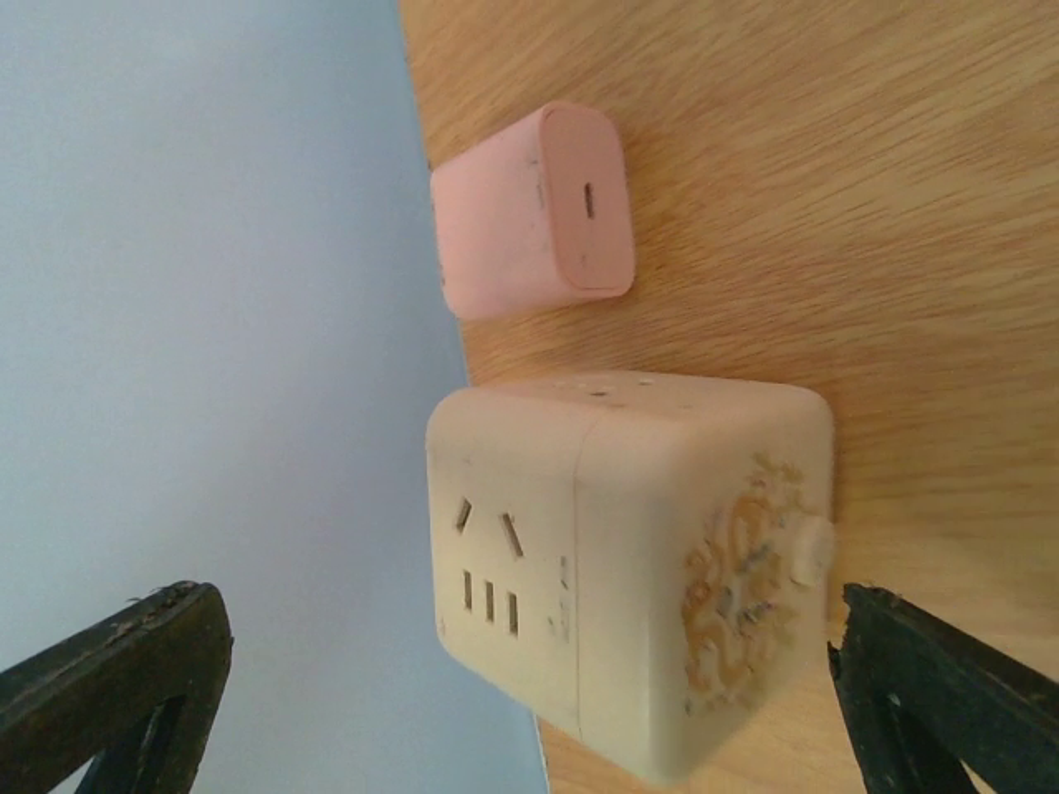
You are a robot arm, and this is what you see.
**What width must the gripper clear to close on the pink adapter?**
0.047 m

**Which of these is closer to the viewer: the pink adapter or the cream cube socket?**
the cream cube socket

